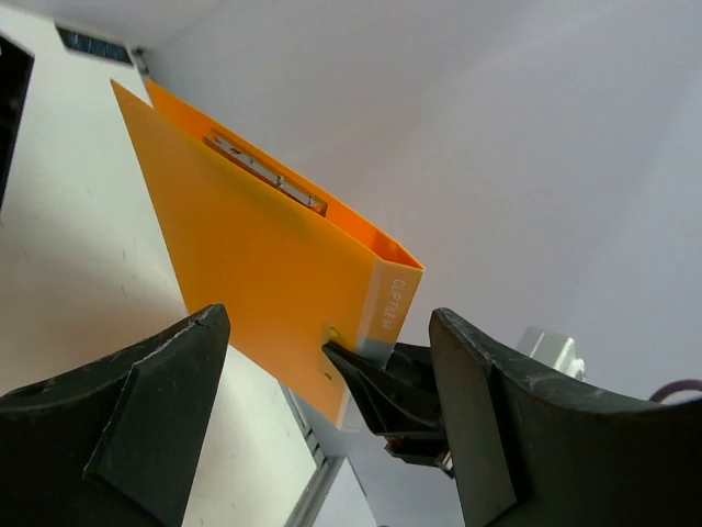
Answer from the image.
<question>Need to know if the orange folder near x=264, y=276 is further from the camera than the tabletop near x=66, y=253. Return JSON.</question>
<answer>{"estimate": false}</answer>
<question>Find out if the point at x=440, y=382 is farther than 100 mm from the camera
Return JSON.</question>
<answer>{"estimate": true}</answer>
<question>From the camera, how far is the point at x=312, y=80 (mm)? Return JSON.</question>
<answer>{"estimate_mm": 608}</answer>
